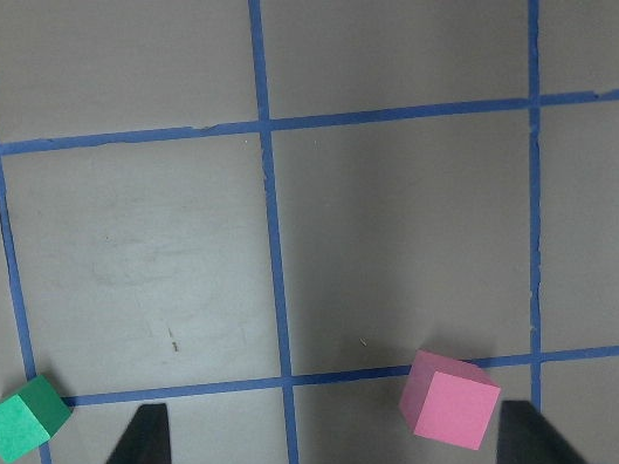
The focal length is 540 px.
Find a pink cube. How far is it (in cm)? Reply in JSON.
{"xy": [449, 397], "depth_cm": 46.6}
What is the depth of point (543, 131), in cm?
48.5
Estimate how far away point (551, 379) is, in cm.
51.9
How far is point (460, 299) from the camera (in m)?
0.507
